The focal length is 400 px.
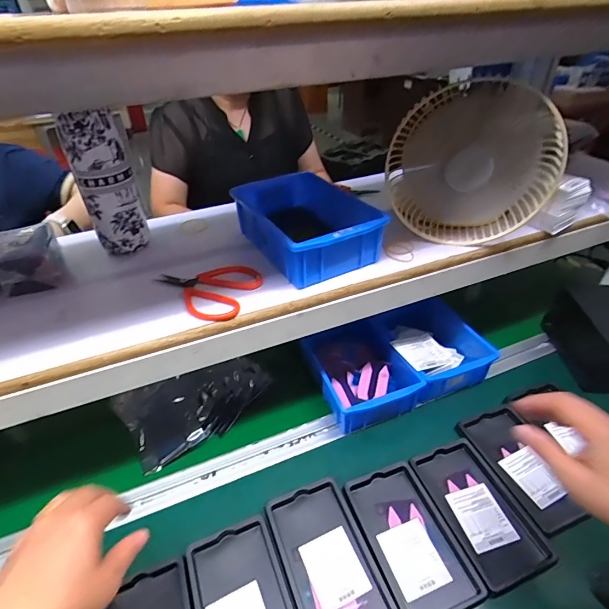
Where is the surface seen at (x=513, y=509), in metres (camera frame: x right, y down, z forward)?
(0.249, 0.245, 0.472)

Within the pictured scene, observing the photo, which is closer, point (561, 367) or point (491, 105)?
point (491, 105)

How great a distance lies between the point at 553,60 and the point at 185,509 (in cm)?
99.3

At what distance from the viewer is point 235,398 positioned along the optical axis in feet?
1.938

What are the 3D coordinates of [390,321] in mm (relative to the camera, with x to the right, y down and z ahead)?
(162, 32, 743)

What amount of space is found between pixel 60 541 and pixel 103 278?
0.362m

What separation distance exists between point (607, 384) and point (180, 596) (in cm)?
75.2

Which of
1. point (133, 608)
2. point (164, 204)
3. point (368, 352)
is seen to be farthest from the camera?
point (164, 204)

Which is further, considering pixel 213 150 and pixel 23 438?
pixel 213 150

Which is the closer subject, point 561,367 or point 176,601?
point 176,601

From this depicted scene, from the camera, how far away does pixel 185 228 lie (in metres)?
0.595

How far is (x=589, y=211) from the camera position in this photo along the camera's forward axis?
22.99 inches

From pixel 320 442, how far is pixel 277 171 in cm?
78.0

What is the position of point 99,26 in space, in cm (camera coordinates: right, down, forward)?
(-11.4, -15.5, 21.9)

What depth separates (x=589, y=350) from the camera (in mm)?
679

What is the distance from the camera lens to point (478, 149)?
461 mm

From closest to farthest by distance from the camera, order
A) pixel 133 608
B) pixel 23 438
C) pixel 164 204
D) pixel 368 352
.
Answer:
pixel 133 608 < pixel 368 352 < pixel 23 438 < pixel 164 204

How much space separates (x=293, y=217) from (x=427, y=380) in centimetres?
30.3

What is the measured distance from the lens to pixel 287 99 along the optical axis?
1021mm

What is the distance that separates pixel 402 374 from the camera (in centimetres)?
61.6

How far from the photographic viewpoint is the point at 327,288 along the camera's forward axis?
1.573 feet

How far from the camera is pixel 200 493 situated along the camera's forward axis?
51.8 cm

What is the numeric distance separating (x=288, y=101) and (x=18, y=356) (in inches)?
33.00
